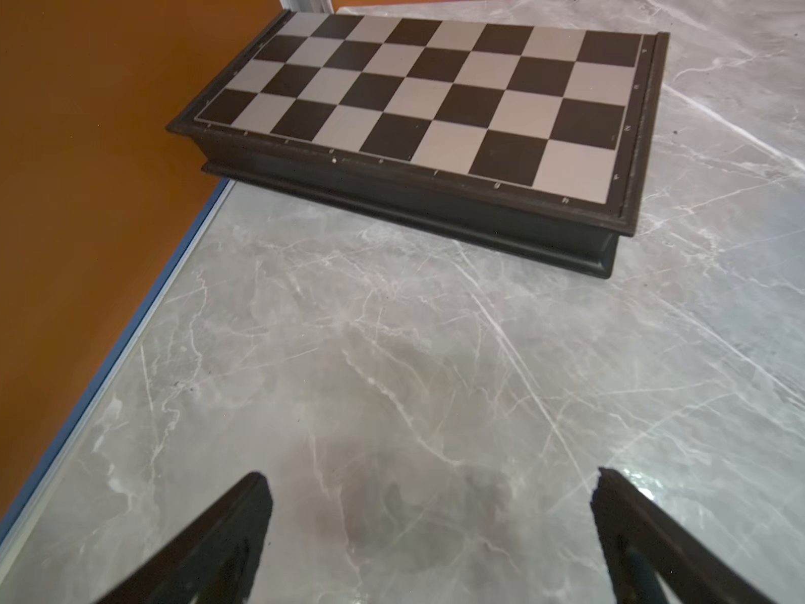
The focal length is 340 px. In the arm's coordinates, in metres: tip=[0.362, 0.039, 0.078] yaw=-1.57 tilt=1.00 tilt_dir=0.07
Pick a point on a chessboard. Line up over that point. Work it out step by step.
Chessboard: at (421, 105)
Going straight down, the gripper lands at: (449, 497)
Offset right in the image ~ -0.011 m
Offset up in the image ~ 0.206 m
Image right, in the arm's axes = (cos(yaw), sin(yaw)) = (cos(-1.57), sin(-1.57)) = (0.001, -1.000)
Image up, in the arm's axes = (-sin(yaw), cos(yaw)) = (1.000, 0.001)
Move = offset right * image right + offset up * image up = -0.011 * (0.001, -1.000) + 0.206 * (1.000, 0.001) = (0.206, 0.011) m
Target = tip + move = (0.362, 0.039) + (0.206, 0.011) = (0.568, 0.050) m
Length of the move = sqrt(0.206**2 + 0.011**2) = 0.206 m
Already lined up (within 0.02 m)? 0.206 >= 0.02, so no
